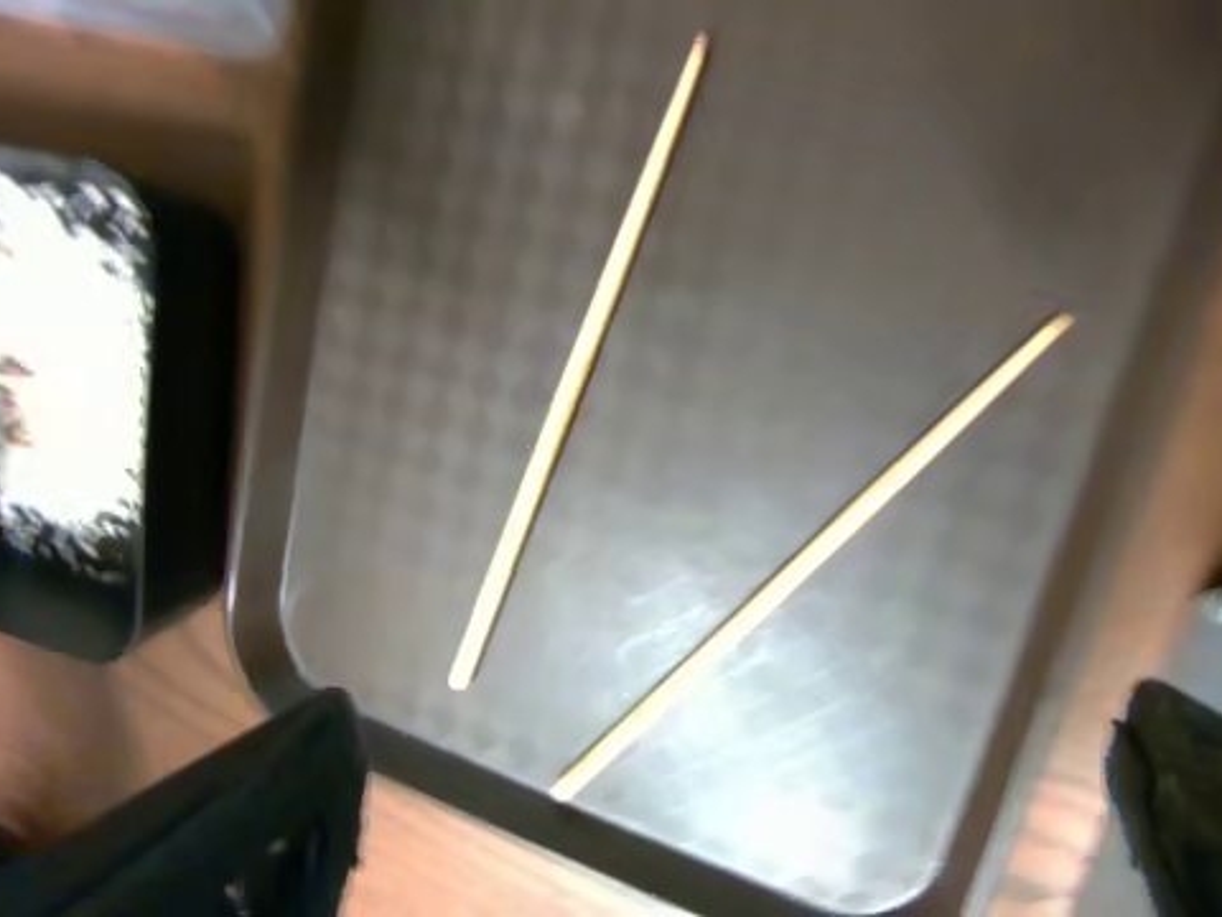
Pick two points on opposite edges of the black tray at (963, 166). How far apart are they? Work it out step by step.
Actual size ≈ 29.2 cm
Edges: (299, 178), (1107, 498)
Size in the image = √((1107 − 299)² + (498 − 178)²) = 869 px
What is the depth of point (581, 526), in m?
0.287
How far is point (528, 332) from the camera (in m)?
0.280
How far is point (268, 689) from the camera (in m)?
0.330
